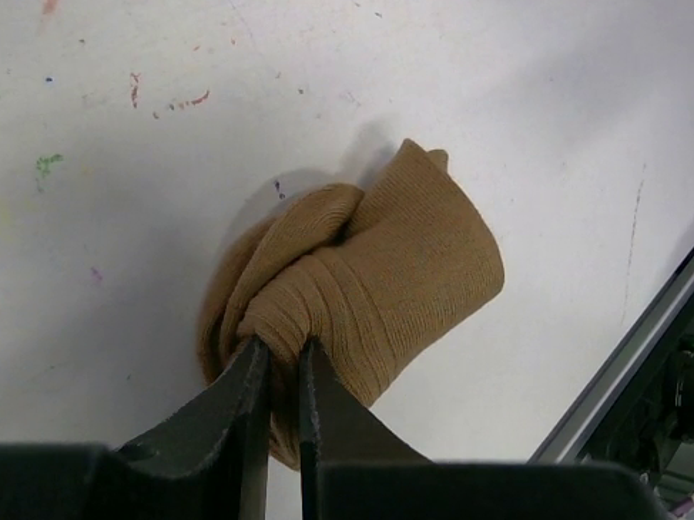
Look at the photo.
**From this vantage point, how far off is pixel [70, 131]? Answer in a sentence.**
The camera is 0.137 m from pixel [70, 131].

**Camera distance of pixel [643, 297]? Answer in a sentence.**
The depth is 0.357 m.

**Tell me which of pixel [80, 69] and pixel [224, 94] sits nearer to the lens. Answer in a sentence.**
It's pixel [80, 69].

